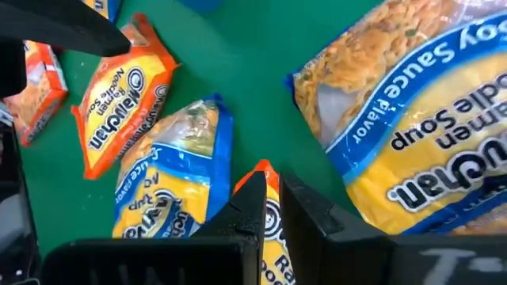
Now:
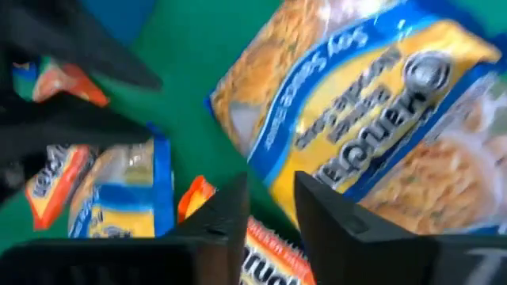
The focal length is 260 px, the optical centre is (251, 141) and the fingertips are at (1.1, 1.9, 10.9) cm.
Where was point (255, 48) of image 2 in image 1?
[358, 31]
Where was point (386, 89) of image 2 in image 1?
out of view
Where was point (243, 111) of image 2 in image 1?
[333, 96]
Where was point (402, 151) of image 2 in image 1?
out of view
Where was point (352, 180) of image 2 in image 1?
[456, 197]
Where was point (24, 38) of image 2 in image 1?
out of view
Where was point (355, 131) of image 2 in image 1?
[476, 140]
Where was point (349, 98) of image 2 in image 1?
[479, 100]
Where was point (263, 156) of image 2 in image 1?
[348, 149]
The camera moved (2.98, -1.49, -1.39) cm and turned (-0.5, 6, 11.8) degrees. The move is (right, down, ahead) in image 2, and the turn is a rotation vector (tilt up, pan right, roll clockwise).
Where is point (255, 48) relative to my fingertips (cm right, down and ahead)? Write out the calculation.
Same point in image 1: (358, 31)
Lens distortion: small
Corrected for the turn = (358, 31) rotated by (0.5, -6, -11.8) degrees = (304, 16)
Disparity in x = 304 − 255 = 49 px
Pixels from centre = 304 − 251 = 53 px
Depth = (focal length × move right − pixels from centre × move ahead) / disparity = (260 × 2.98 − 53 × (-1.39)) / 49 = (774.8 − (-73.67)) / 49 = 848.47 / 49 = 17.3 cm
Right of the camera = (x − centre x) × depth / focal length = (255 − 251) × 17.3 / 260 = 0.3 cm
Down from the camera = (y − centre y) × depth / focal length = (48 − 141) × 17.3 / 260 = -6.2 cm
From the fingertips = (right, down, depth) − fingertips = (0.3, -6.2, 17.3) − (1.1, 1.9, 10.9) = (-0.8, -8.1, 6.4) cm
Would the fingertips close on that exact spot? no
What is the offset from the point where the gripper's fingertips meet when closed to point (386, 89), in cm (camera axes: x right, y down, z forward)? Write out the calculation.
Same point in image 1: out of view, so can't triangulate
Depth ≈ 12.8 cm
Right of the camera = (x − centre x) × depth / focal length = (386 − 251) × 12.8 / 260 = 6.6 cm
Down from the camera = (y − centre y) × depth / focal length = (89 − 141) × 12.8 / 260 = -2.6 cm
From the fingertips = (right, down, depth) − fingertips = (6.6, -2.6, 12.8) − (1.1, 1.9, 10.9) = (5.5, -4.5, 1.9) cm
Would the fingertips close on that exact spot? no
